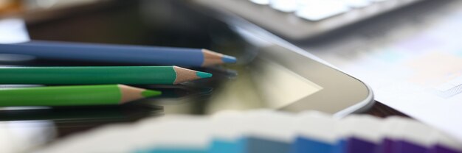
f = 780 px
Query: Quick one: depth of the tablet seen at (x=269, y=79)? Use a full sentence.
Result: The tablet seen at (x=269, y=79) has a depth from the camera of 0.308 m.
